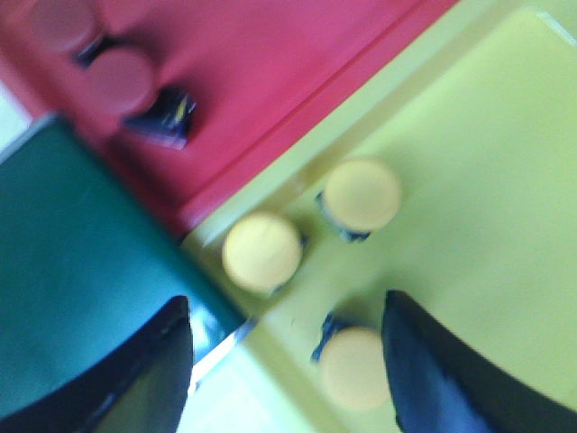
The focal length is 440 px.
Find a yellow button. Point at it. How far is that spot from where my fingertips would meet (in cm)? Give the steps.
Where the fingertips would meet: at (297, 327), depth ≈ 11.7 cm
Yellow button: at (261, 248), depth ≈ 21.6 cm
Forward = object depth - fingertip depth = 21.6 - 11.7 = 9.9 cm
Right of the fingertips ≈ -1.5 cm
Down from the fingertips ≈ -1.1 cm
Distance = √(forward² + right² + down²) = √(9.9² + (-1.5)² + (-1.1)²) = 10.1 cm
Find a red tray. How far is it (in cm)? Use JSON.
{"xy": [267, 67], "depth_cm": 30.4}
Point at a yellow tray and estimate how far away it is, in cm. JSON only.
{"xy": [470, 115], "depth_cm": 29.4}
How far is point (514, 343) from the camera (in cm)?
27.5
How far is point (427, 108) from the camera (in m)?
0.296
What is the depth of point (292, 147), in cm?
26.8
